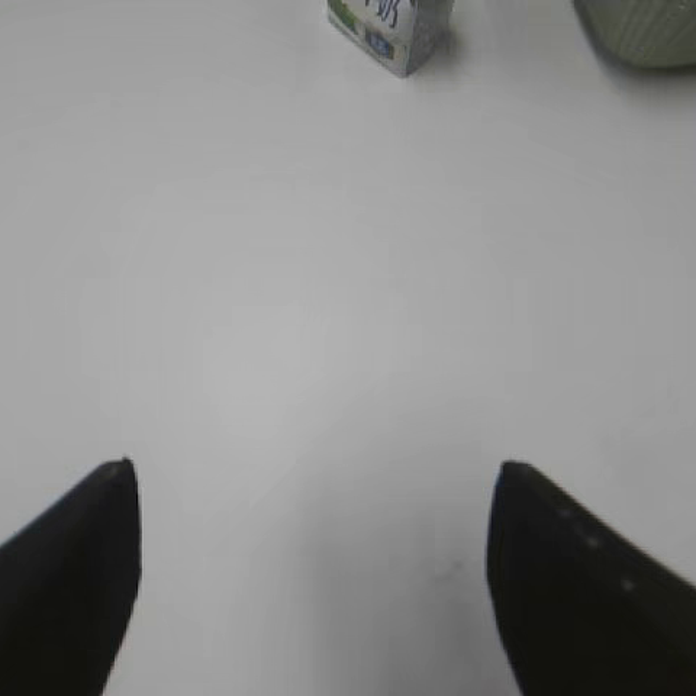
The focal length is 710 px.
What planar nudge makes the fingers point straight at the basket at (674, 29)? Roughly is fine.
It needs 0.19 meters right and 0.09 meters up.
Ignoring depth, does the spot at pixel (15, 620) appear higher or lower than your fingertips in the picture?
In the picture, the spot at pixel (15, 620) appears lower than the fingertips.
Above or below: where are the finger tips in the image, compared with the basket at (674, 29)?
The finger tips appear below the basket at (674, 29) in the image.
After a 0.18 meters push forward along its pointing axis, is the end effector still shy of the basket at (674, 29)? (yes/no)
yes
